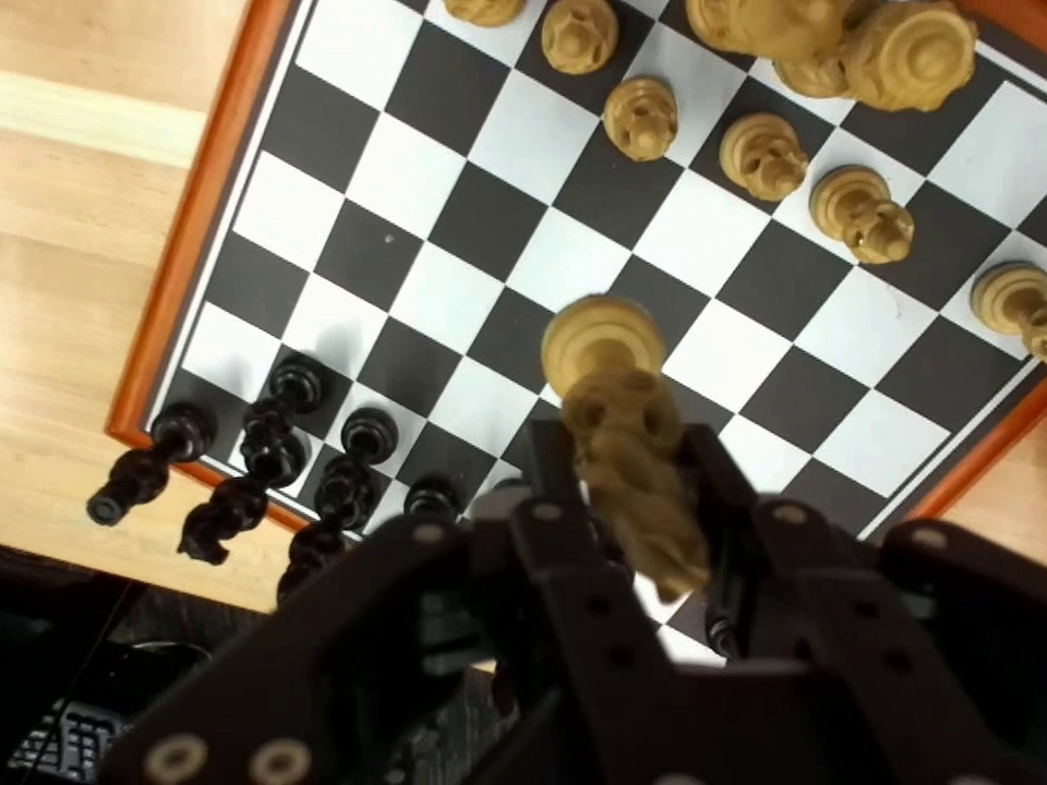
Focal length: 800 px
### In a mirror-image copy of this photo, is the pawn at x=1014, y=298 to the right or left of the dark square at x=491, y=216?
left

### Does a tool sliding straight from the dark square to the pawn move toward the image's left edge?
no

